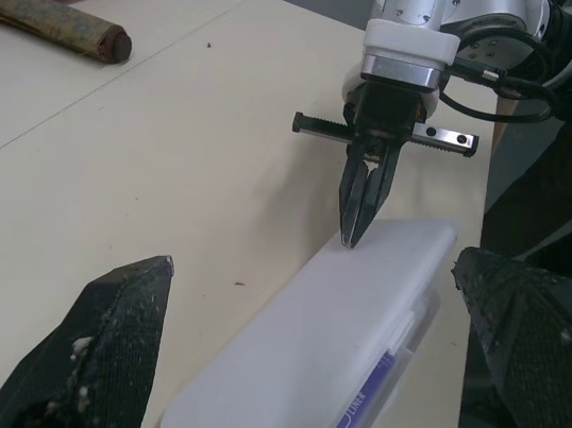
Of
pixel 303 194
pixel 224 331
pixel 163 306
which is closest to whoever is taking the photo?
pixel 163 306

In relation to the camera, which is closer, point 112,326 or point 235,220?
point 112,326

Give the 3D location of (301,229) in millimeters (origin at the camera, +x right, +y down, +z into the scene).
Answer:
(12, 13, 332)

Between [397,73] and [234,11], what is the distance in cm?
43.0

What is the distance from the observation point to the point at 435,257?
27.2cm

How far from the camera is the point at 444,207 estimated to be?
15.71 inches

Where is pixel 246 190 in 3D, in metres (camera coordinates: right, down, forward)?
(-0.033, -0.019, 0.354)

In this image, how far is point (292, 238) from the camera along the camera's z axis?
32.5 centimetres

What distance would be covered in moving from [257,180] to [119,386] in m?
0.304

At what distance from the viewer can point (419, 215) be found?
38.2cm

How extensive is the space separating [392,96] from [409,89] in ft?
0.036

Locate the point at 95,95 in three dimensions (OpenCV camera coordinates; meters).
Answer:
(-0.186, -0.116, 0.411)

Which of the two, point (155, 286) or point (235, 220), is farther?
point (235, 220)

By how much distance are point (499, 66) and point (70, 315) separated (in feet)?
1.143

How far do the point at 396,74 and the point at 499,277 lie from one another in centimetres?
17.7

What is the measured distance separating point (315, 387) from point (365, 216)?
12.4 cm

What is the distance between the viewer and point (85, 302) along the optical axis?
0.232ft

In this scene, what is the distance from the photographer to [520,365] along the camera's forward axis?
2.90 inches

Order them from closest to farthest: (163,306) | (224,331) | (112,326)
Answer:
(112,326), (163,306), (224,331)

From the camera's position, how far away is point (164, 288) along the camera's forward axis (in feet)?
0.316

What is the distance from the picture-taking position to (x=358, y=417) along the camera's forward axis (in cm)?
22.4

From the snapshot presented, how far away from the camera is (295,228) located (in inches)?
13.08

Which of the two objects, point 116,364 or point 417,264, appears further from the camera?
point 417,264
